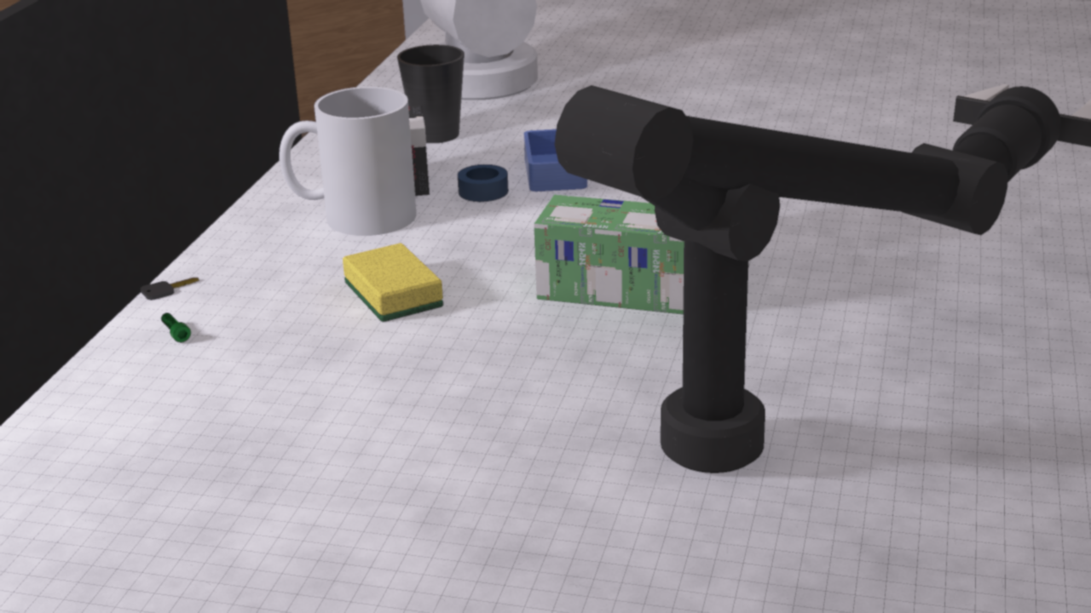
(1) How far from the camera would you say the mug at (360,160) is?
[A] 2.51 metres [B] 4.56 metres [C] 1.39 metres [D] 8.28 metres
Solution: C
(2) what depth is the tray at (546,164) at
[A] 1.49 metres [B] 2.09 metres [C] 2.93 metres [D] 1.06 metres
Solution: A
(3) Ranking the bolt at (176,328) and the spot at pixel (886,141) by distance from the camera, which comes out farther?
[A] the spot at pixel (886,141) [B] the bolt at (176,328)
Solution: A
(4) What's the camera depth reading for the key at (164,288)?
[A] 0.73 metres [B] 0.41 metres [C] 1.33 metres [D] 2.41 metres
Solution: C
